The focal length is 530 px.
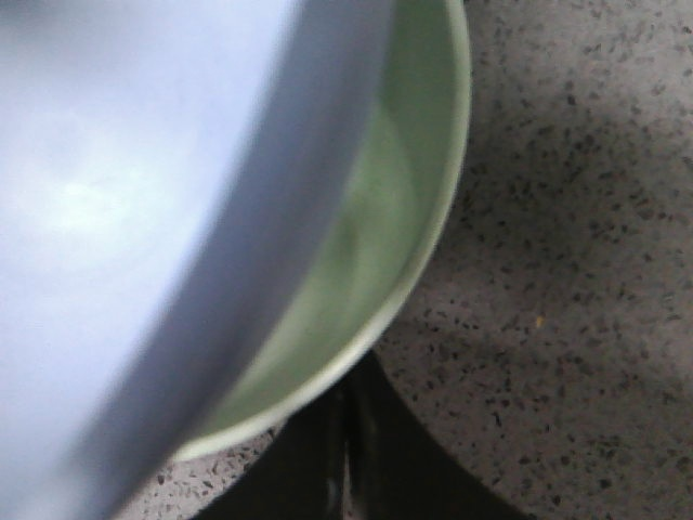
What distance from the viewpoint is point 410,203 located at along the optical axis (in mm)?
113

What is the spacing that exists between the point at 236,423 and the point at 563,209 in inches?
3.84

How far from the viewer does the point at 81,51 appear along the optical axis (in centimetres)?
13.3

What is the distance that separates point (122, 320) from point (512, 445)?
0.102m

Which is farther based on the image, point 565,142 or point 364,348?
point 565,142

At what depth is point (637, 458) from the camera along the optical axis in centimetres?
13.2

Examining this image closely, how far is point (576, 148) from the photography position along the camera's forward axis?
0.140m

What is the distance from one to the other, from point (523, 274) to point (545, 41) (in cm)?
6.2

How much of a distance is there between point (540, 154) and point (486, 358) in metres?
0.055

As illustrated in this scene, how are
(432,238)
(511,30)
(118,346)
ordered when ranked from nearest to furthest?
(432,238) < (118,346) < (511,30)

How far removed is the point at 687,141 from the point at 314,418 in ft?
0.384

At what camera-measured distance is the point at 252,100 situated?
0.136 meters

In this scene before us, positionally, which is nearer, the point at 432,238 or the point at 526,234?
the point at 432,238

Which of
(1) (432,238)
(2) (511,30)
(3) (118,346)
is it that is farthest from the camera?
(2) (511,30)

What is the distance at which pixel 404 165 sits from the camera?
127 mm

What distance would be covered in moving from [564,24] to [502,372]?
0.306 ft

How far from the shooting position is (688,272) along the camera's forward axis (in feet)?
0.436

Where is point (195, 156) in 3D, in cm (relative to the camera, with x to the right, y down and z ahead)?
(-3.8, -2.4, 13.9)

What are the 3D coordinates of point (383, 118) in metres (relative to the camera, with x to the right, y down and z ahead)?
(0.011, -0.033, 0.138)

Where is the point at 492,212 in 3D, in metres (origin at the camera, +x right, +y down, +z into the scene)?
(0.040, -0.009, 0.142)

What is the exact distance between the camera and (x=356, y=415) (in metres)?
0.089

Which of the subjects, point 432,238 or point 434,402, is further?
point 434,402

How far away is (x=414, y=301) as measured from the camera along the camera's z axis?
14.4 centimetres
